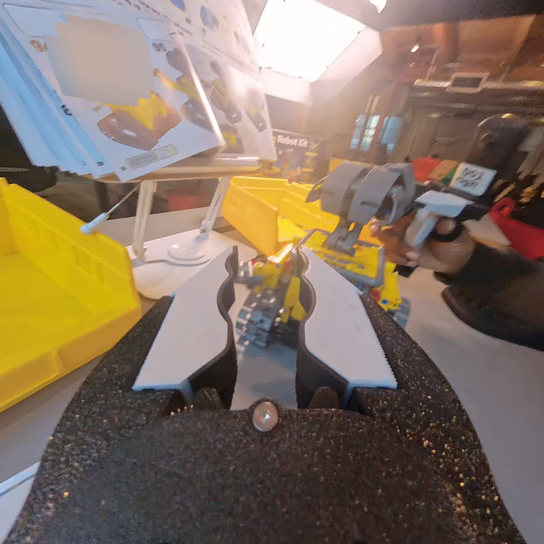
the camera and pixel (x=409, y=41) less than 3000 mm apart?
no
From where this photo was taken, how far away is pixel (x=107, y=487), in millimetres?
approximately 42 mm
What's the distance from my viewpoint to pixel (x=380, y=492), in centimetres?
approximately 4.2 cm
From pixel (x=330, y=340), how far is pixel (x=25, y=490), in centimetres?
approximately 20.5 cm
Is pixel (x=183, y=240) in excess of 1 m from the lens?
no
